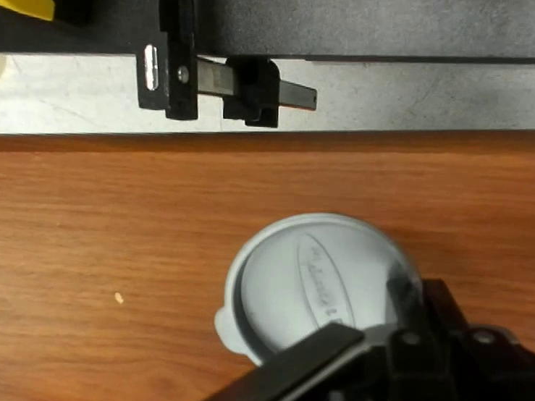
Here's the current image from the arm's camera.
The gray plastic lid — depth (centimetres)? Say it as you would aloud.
nineteen centimetres
